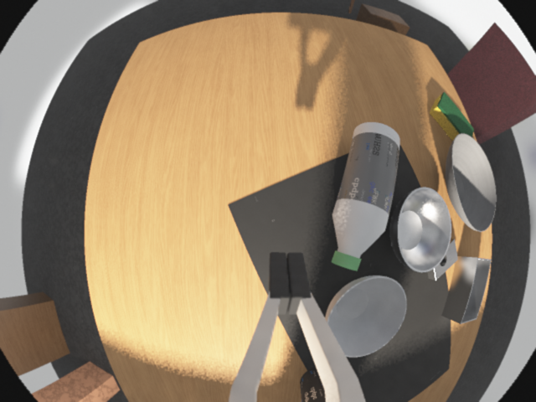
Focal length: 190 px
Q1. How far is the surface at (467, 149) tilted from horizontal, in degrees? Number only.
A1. 53

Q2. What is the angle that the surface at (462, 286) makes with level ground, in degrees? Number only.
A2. 90

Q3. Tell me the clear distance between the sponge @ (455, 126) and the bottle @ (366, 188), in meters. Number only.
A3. 0.172

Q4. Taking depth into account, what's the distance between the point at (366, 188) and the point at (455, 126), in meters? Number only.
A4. 0.276

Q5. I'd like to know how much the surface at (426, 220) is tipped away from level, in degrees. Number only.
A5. 39

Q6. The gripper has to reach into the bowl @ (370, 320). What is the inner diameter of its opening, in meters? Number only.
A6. 0.095

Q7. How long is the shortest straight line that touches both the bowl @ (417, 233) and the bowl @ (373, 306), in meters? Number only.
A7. 0.025

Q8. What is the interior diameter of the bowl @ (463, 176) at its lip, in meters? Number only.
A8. 0.156

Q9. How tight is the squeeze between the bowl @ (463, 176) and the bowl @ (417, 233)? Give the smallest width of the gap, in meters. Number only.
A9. 0.021

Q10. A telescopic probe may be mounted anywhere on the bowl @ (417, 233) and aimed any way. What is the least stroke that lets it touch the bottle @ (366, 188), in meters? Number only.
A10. 0.012

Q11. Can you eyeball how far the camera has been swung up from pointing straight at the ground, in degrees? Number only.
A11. 9

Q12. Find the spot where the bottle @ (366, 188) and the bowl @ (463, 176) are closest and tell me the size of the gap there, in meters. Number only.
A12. 0.093

